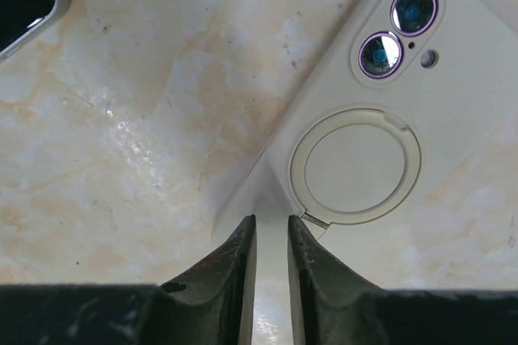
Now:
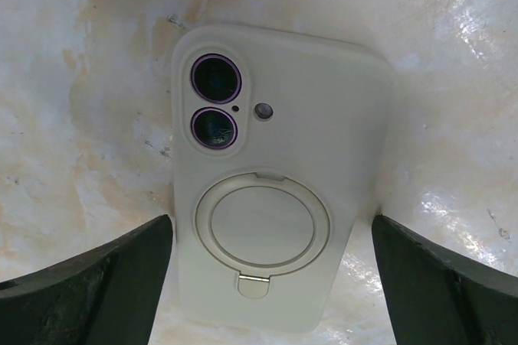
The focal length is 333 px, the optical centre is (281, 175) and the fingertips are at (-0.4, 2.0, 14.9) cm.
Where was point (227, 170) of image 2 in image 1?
[365, 101]
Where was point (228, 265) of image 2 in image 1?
[301, 200]
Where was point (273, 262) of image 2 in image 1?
[340, 210]
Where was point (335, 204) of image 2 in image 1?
[424, 170]
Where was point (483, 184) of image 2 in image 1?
out of view
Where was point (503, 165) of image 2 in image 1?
out of view
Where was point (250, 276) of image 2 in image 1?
[313, 217]
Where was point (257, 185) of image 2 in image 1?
[380, 126]
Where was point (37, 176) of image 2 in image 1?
[137, 32]
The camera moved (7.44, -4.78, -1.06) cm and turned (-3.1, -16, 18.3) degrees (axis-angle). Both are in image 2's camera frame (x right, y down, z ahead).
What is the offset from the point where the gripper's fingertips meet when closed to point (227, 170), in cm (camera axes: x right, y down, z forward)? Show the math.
Same point in image 1: (365, 101)
Lens distortion: small
With the camera's turn undone = (365, 101) rotated by (3.1, 16, -18.3) degrees = (439, 31)
Disparity in x = 439 - 227 = 212 px
Pixels from centre = 439 - 281 = 158 px
Depth = (focal length * move right - pixels from centre * move ahead) / disparity = (333 * 7.44 - 158 * (-1.06)) / 212 = (2477.52 - (-167.48)) / 212 = 2645 / 212 = 12.5 cm
Right of the camera = (x - centre x) * depth / focal length = (227 - 281) * 12.5 / 333 = -2.0 cm
Down from the camera = (y - centre y) * depth / focal length = (170 - 175) * 12.5 / 333 = -0.2 cm
Offset = (right, down, depth) - fingertips = (-2.0, -0.2, 12.5) - (-0.4, 2.0, 14.9) = (-1.6, -2.2, -2.4) cm
Between the fingers? no
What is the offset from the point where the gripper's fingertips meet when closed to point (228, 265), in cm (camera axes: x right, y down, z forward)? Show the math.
Same point in image 1: (301, 200)
Lens distortion: small
With the camera's turn undone = (301, 200) rotated by (3.1, 16, -18.3) degrees = (401, 160)
Disparity in x = 401 - 228 = 173 px
Pixels from centre = 401 - 281 = 120 px
Depth = (focal length * move right - pixels from centre * move ahead) / disparity = (333 * 7.44 - 120 * (-1.06)) / 173 = (2477.52 - (-127.2)) / 173 = 2604.72 / 173 = 15.1 cm
Right of the camera = (x - centre x) * depth / focal length = (228 - 281) * 15.1 / 333 = -2.4 cm
Down from the camera = (y - centre y) * depth / focal length = (265 - 175) * 15.1 / 333 = 4.1 cm
Offset = (right, down, depth) - fingertips = (-2.4, 4.1, 15.1) - (-0.4, 2.0, 14.9) = (-2.0, 2.1, 0.2) cm
Between the fingers? maybe
